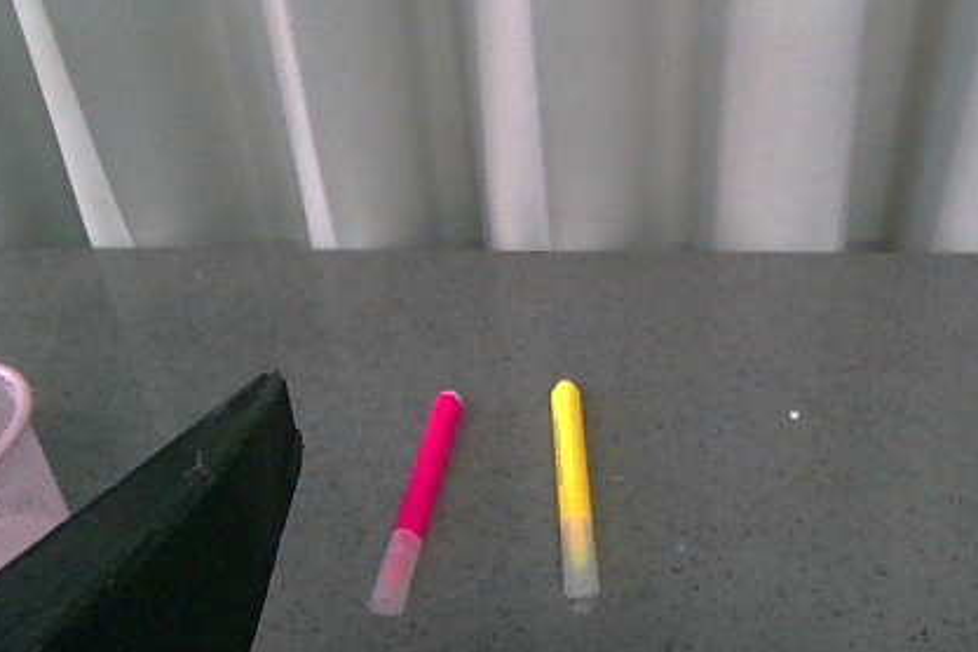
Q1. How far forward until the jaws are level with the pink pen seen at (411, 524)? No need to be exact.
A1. roughly 0.23 meters

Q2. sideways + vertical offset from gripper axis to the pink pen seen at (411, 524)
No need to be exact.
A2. left 0.09 meters, down 0.29 meters

